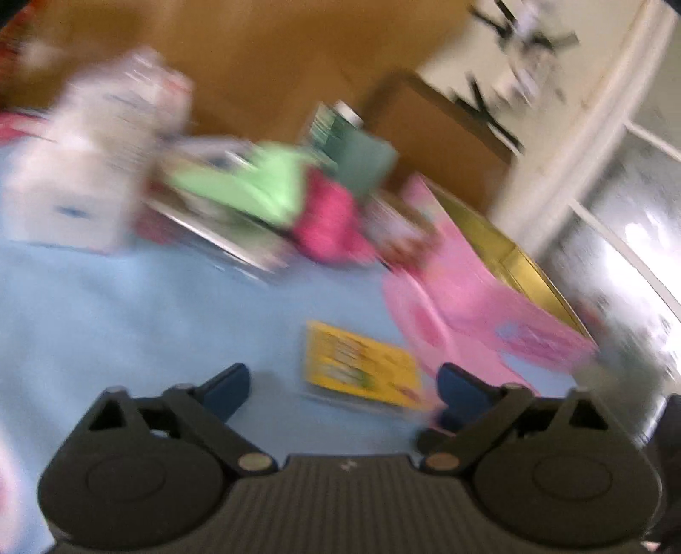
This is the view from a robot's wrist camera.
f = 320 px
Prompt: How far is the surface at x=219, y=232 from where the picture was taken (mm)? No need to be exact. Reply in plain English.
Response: Roughly 213 mm from the viewpoint.

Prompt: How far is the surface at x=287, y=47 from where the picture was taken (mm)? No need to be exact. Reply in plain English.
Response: Roughly 369 mm from the viewpoint.

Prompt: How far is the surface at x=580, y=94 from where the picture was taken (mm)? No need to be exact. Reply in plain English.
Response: Roughly 499 mm from the viewpoint.

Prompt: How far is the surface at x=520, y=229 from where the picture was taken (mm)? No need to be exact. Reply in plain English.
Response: Roughly 699 mm from the viewpoint.

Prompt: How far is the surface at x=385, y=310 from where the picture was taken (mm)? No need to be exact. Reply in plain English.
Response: Roughly 274 mm from the viewpoint.

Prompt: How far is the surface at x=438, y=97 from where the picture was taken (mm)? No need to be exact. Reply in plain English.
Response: Roughly 465 mm from the viewpoint.

